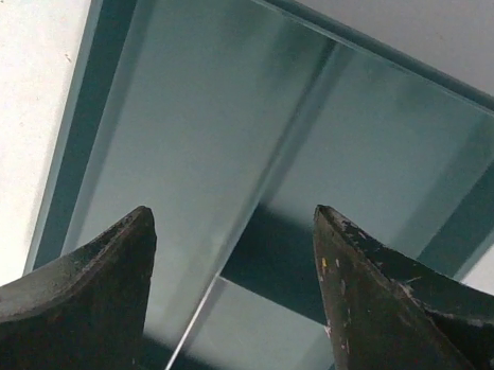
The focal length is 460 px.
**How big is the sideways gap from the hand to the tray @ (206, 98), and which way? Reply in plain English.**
Measured left/right from the fingertips, the tray @ (206, 98) sits 1.1 centimetres to the left.

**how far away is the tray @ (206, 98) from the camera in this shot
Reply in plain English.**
From the lens, the tray @ (206, 98) is about 18.2 centimetres away.

